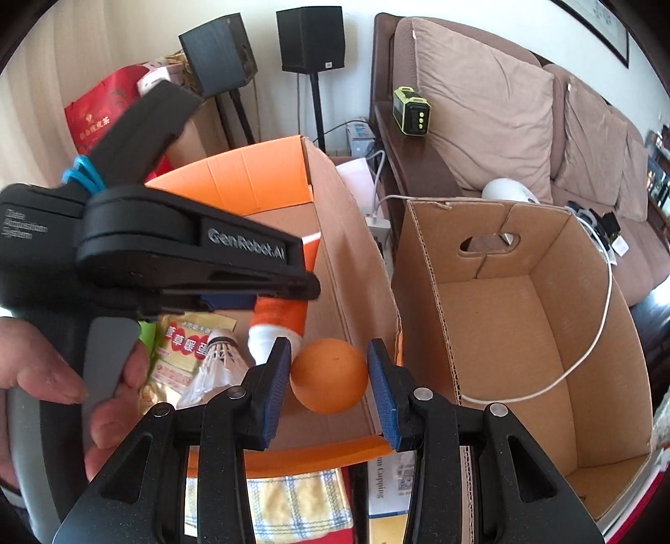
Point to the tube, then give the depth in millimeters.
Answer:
(276, 322), 148 millimeters

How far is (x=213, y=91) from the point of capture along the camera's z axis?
1.647 ft

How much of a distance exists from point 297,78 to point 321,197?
0.721m

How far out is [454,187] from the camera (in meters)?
0.371

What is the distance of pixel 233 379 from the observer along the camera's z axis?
14.5 centimetres

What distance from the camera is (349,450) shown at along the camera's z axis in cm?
10.1

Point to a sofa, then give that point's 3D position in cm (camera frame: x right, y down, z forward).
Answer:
(502, 125), at (49.6, -43.5, 51.1)

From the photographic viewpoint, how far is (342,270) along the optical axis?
0.226 meters

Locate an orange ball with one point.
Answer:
(329, 376)

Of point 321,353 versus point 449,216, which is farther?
point 449,216

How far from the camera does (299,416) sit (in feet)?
0.580

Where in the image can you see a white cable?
[604, 314]

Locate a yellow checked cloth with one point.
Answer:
[292, 502]

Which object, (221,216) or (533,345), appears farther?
(533,345)

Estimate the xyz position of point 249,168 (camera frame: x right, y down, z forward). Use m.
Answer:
(-0.092, -0.128, 0.272)

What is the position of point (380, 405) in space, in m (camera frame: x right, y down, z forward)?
(0.020, 0.048, 0.088)

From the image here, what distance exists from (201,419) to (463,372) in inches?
11.33

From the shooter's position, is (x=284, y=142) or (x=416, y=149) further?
(x=416, y=149)

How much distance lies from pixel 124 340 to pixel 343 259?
0.177m

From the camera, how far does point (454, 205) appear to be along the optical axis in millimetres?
226

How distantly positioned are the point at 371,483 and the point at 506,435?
0.732 feet

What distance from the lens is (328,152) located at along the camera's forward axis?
0.938 m
